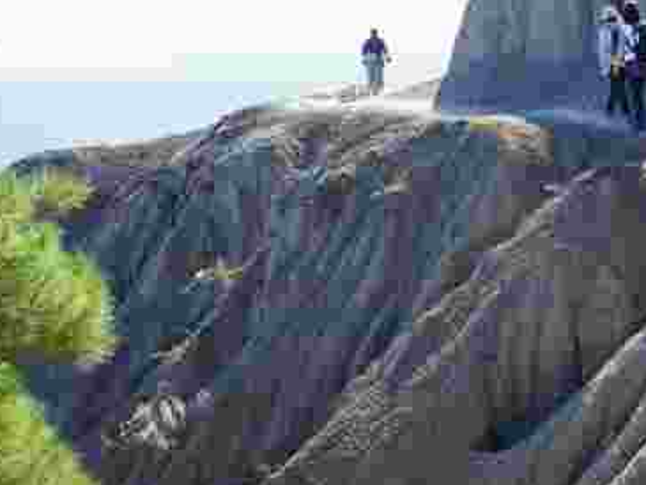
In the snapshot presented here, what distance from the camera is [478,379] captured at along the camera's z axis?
20.7 metres

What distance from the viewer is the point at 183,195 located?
130 ft

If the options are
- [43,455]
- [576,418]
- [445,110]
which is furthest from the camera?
[445,110]

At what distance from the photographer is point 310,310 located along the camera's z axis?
27.2m

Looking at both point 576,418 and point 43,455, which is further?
point 576,418

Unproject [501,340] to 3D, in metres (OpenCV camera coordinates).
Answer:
(2.69, 1.48, 20.88)

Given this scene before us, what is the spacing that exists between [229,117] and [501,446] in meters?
23.4

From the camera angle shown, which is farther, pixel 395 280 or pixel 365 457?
pixel 395 280

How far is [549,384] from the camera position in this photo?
66.6ft

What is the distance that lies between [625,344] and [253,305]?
1242cm

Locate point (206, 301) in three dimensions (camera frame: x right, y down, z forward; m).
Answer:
(-2.73, 1.39, 32.83)

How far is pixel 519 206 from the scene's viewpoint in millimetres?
23914

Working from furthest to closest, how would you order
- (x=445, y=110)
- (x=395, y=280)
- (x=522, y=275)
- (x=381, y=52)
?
(x=381, y=52) > (x=445, y=110) > (x=395, y=280) > (x=522, y=275)

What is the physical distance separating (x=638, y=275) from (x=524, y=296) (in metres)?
1.75

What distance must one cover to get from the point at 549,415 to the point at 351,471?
3.23 metres

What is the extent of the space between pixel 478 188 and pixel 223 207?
482 inches

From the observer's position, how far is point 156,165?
46.3 meters

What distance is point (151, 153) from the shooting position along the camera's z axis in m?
49.8

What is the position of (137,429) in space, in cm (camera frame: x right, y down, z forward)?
(-377, 380, 2864)

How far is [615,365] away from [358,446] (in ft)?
15.4

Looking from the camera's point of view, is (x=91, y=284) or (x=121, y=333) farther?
(x=121, y=333)

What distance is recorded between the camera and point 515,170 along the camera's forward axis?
24374mm

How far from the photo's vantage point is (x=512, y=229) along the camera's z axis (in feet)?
77.6
